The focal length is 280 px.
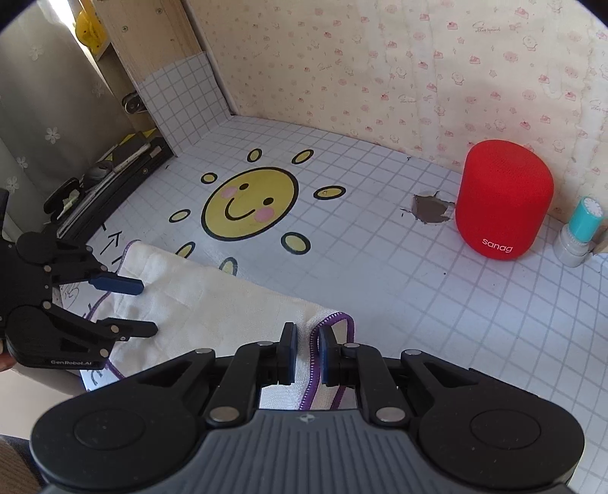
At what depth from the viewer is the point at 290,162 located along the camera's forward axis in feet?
1.111

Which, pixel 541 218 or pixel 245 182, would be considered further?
pixel 245 182

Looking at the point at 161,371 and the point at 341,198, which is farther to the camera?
the point at 341,198

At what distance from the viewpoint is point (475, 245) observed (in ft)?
0.659

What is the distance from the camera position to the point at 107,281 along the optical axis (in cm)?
21.8

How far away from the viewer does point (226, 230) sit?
29.5cm

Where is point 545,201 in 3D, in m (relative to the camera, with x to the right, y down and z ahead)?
(0.166, -0.043, 0.141)

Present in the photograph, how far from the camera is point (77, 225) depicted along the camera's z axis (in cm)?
35.5

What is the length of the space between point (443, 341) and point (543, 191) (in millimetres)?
131

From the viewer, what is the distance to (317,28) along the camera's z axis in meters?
0.225

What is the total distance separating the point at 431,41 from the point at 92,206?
51.7 cm

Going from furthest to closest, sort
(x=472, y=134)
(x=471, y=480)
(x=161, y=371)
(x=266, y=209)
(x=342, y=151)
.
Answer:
(x=342, y=151) > (x=266, y=209) > (x=472, y=134) > (x=161, y=371) > (x=471, y=480)

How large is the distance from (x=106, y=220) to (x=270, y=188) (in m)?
0.306

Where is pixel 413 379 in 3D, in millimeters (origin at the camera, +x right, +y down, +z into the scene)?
(31, 33, 73)

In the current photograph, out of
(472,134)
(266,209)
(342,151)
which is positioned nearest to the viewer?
(472,134)

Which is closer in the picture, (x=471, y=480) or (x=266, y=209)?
(x=471, y=480)

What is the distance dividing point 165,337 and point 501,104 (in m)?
0.346

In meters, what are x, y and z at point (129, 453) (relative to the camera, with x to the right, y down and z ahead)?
(-0.033, 0.036, 0.037)

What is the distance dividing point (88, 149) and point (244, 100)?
1.212ft

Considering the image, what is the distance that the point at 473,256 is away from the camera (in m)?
0.210

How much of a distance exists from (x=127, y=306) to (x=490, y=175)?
0.348 m

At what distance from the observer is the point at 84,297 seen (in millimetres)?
300

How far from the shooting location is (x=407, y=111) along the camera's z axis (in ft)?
0.833
